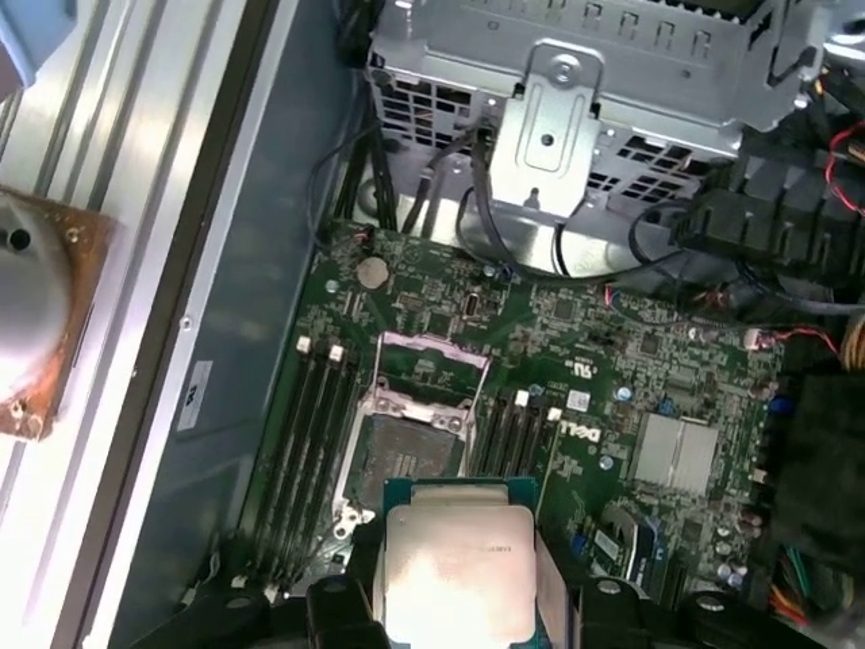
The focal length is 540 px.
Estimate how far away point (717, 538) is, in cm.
32.9
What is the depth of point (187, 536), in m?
0.264
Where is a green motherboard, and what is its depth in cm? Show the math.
Position in the image: (631, 418)
Edge pixels: (276, 393), (740, 509)
Apparent size = sqrt((740 - 276)**2 + (509 - 393)**2) = 478 px
Actual size ~ 29.8 cm
Distance = focal length * actual size / apparent size = 540 * 29.8 / 478 = 33.7 cm
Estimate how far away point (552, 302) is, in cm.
34.1
